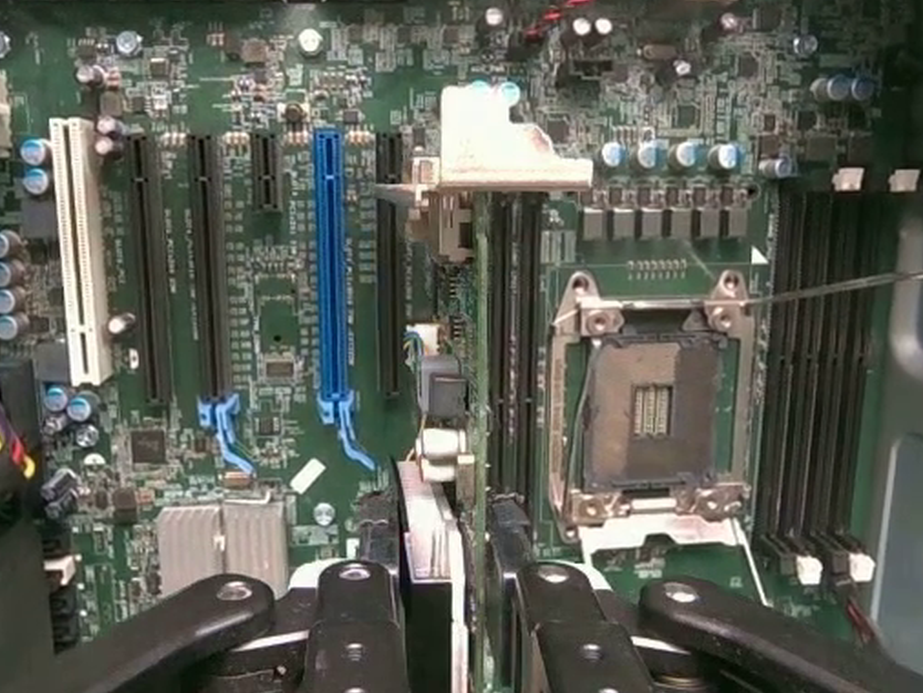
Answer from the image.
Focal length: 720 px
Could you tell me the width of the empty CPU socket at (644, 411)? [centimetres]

4.9 centimetres

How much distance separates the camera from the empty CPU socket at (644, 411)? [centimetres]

26.4 centimetres

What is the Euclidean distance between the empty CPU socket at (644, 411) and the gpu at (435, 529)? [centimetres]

15.4 centimetres

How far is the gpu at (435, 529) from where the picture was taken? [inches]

5.3 inches

